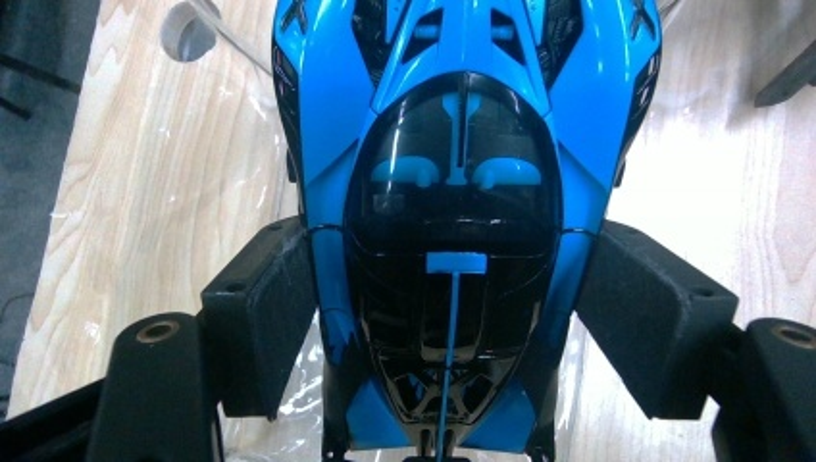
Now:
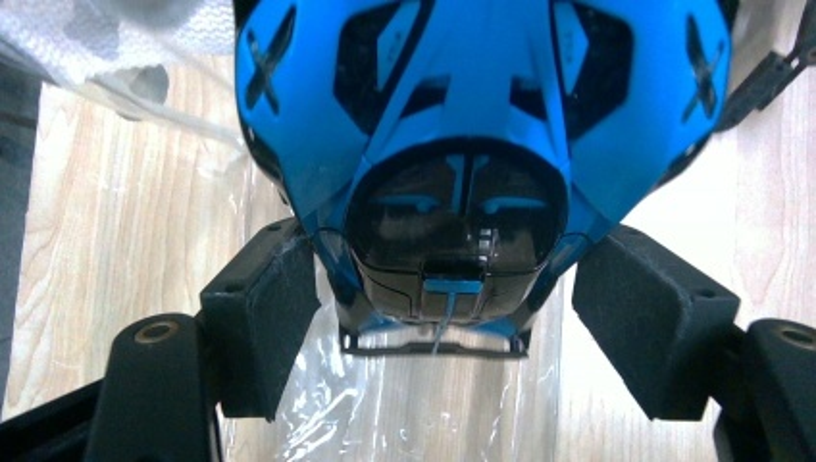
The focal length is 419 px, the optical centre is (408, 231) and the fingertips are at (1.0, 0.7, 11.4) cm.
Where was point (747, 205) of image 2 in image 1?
[790, 182]
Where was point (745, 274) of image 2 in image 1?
[783, 250]
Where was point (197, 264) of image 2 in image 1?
[230, 206]
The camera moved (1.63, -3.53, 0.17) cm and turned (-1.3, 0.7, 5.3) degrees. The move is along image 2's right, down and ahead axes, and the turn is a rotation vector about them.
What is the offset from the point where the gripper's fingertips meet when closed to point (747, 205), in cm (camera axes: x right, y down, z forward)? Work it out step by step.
In image 1: (790, 182)
Lens distortion: small
Without the rotation = (790, 182) rotated by (1.3, -0.7, -5.3) degrees = (776, 138)
Parallax in y = 138 - 205 = -67 px
Pixels from centre = 138 - 231 = -93 px
Depth = (focal length * move down - pixels from centre * move ahead) / parallax = (419 * (-3.53) - (-93) * 0.17) / (-67) = (-1479.07 - (-15.81)) / (-67) = -1463.26 / (-67) = 21.8 cm
Right of the camera: about 17.9 cm
Down from the camera: about -1.4 cm
From the fingertips = (right, down, depth) - fingertips = (17.9, -1.4, 21.8) - (1.0, 0.7, 11.4) = (16.9, -2.1, 10.4) cm
Between the fingers? no
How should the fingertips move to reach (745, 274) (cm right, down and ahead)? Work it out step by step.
In image 1: (783, 250)
Lens distortion: small
Without the rotation = (783, 250) rotated by (1.3, -0.7, -5.3) degrees = (774, 206)
Parallax in y = 206 - 274 = -68 px
Pixels from centre = 206 - 231 = -25 px
Depth = (focal length * move down - pixels from centre * move ahead) / parallax = (419 * (-3.53) - (-25) * 0.17) / (-68) = (-1479.07 - (-4.25)) / (-68) = -1474.82 / (-68) = 21.7 cm
Right of the camera: about 17.7 cm
Down from the camera: about 2.3 cm
From the fingertips = (right, down, depth) - fingertips = (17.7, 2.3, 21.7) - (1.0, 0.7, 11.4) = (16.7, 1.6, 10.3) cm
Between the fingers? no
